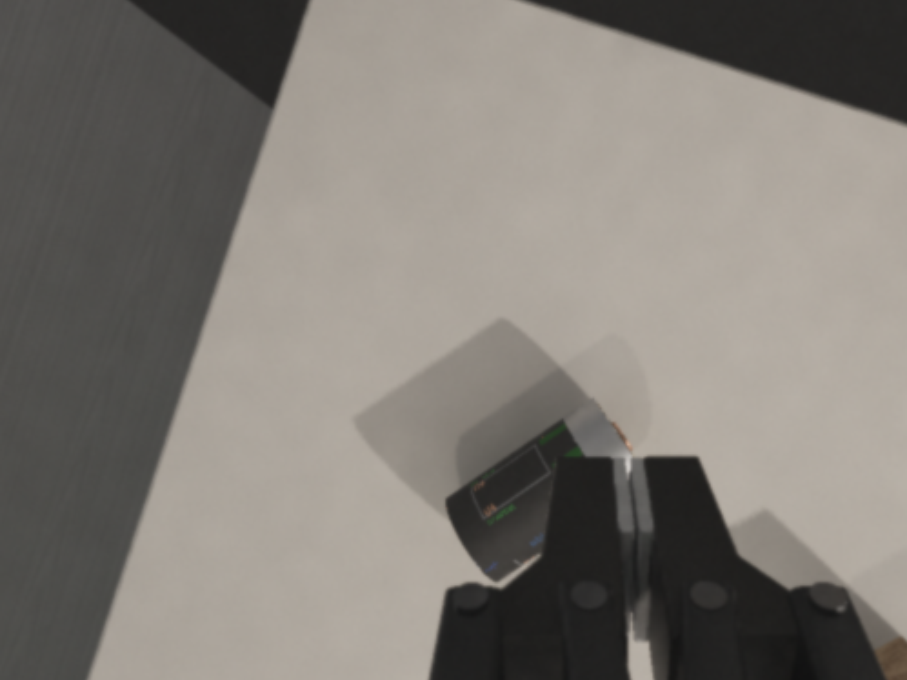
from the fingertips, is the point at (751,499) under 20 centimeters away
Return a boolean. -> True
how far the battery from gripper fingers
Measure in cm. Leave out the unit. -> 11.3
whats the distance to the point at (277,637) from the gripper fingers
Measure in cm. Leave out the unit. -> 19.6
